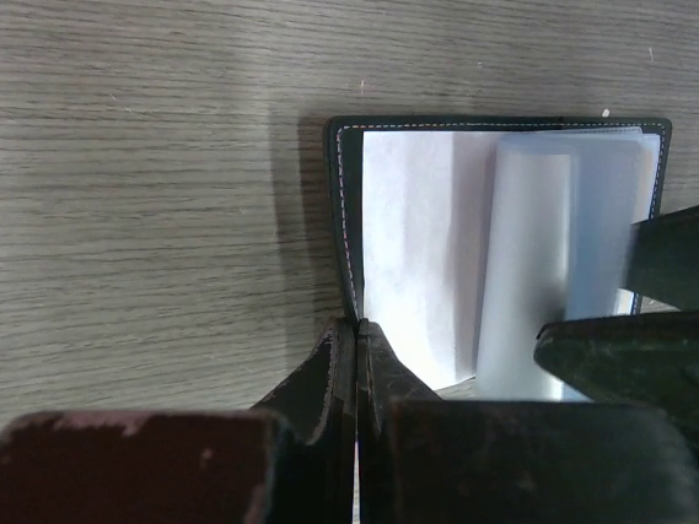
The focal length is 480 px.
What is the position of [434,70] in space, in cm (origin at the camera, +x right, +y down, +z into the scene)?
(2.8, -6.3, 15.9)

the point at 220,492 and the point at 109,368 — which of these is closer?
the point at 220,492

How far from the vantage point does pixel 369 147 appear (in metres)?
0.15

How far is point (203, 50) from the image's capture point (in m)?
0.14

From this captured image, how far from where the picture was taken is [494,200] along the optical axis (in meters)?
0.17

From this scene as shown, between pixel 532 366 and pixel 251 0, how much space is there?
151 millimetres

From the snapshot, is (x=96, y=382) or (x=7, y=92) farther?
(x=96, y=382)

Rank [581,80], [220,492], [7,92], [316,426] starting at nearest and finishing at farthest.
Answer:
[220,492]
[316,426]
[7,92]
[581,80]

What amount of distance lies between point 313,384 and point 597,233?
0.12 meters

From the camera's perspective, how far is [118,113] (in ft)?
0.44

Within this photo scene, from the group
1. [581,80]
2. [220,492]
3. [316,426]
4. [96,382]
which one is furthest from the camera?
[581,80]

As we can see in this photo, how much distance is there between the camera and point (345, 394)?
87mm

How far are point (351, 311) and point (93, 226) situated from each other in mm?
80

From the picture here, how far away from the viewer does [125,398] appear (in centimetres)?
15.4

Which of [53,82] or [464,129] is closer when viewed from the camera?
[53,82]

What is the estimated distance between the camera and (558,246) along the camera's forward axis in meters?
0.16

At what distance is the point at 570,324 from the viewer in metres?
0.12

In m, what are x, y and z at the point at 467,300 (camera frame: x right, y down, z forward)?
(0.045, 0.014, 0.181)

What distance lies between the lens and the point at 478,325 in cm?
18.6

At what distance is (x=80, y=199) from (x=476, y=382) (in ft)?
0.51

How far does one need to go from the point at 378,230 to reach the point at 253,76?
2.33 inches

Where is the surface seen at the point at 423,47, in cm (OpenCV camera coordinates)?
(2.4, -6.9, 15.6)

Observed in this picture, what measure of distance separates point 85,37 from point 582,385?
6.18 inches
